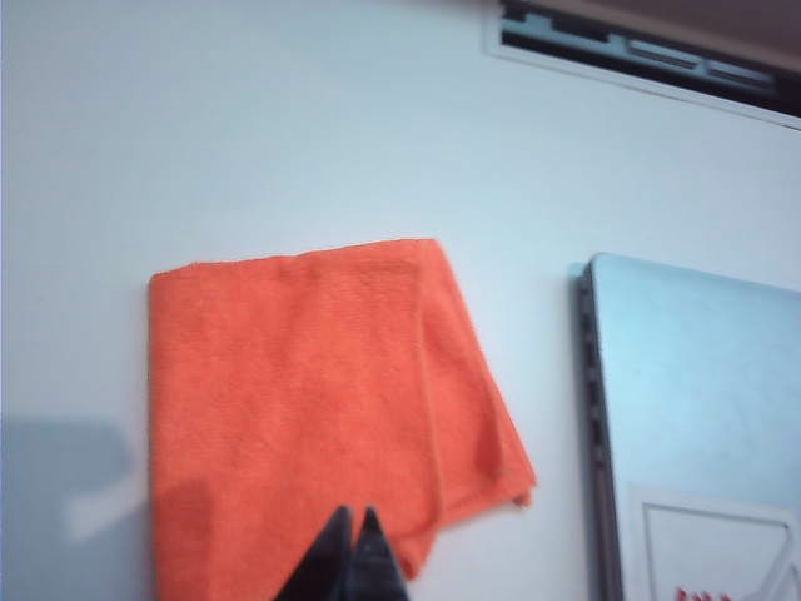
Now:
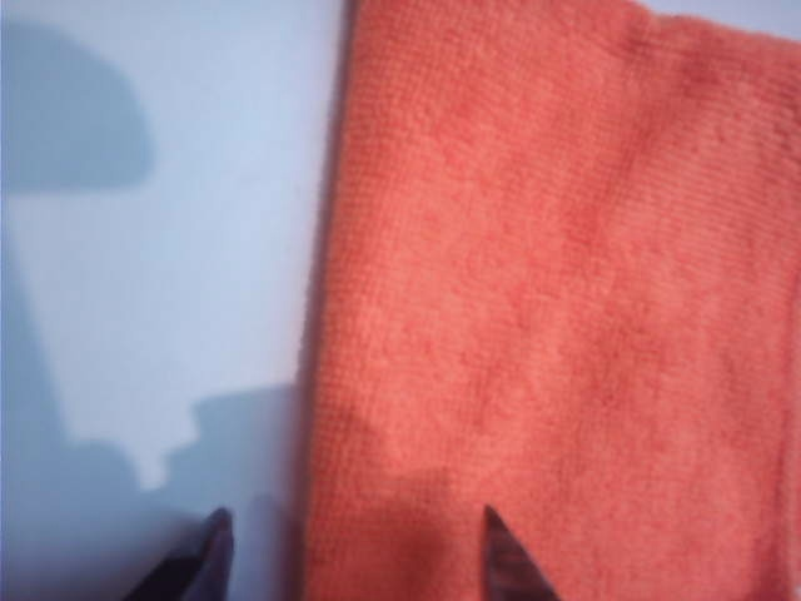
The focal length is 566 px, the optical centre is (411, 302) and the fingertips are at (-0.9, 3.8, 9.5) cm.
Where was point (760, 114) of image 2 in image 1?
[350, 281]
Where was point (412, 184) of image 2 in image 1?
[180, 366]
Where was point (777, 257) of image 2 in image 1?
[397, 339]
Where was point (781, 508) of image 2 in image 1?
[433, 468]
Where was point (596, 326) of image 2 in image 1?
[297, 402]
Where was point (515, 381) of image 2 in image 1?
[254, 440]
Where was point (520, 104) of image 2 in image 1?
[229, 316]
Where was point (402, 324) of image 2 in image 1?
[185, 428]
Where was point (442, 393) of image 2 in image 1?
[212, 454]
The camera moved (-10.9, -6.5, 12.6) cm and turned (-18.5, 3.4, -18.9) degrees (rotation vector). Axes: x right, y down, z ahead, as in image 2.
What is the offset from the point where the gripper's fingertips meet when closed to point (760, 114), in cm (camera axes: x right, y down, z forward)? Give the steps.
Same point in image 1: (350, 281)
Lens distortion: small
With the camera's turn undone = (350, 281) rotated by (18.5, -3.4, 18.9) degrees = (353, 65)
Shift in x = 353 - 760 = -407 px
Pixels from centre = 353 - 411 = -58 px
Depth = (focal length × move right - pixels from centre × move ahead) / shift = (566 × (-10.9) - (-58) × 12.6) / (-407) = (-6169.4 - (-730.8)) / (-407) = -5438.6 / (-407) = 13.4 cm
Right of the camera = (x - centre x) × depth / focal length = (760 - 411) × 13.4 / 566 = 8.3 cm
Down from the camera = (y - centre y) × depth / focal length = (114 - 302) × 13.4 / 566 = -4.5 cm
From the fingertips = (right, down, depth) - fingertips = (8.3, -4.5, 13.4) - (-0.9, 3.8, 9.5) = (9.2, -8.3, 3.9) cm
Between the fingers? no
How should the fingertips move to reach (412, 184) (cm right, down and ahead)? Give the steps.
Same point in image 1: (180, 366)
Lens distortion: small
With the camera's turn undone = (180, 366) rotated by (18.5, -3.4, 18.9) degrees = (153, 93)
Shift in x = 153 - 412 = -259 px
Pixels from centre = 153 - 411 = -258 px
Depth = (focal length × move right - pixels from centre × move ahead) / shift = (566 × (-10.9) - (-258) × 12.6) / (-259) = (-6169.4 - (-3250.8)) / (-259) = -2918.6 / (-259) = 11.3 cm
Right of the camera = (x - centre x) × depth / focal length = (412 - 411) × 11.3 / 566 = 0.0 cm
Down from the camera = (y - centre y) × depth / focal length = (184 - 302) × 11.3 / 566 = -2.4 cm
From the fingertips = (right, down, depth) - fingertips = (0.0, -2.4, 11.3) - (-0.9, 3.8, 9.5) = (0.9, -6.2, 1.8) cm
Between the fingers? no
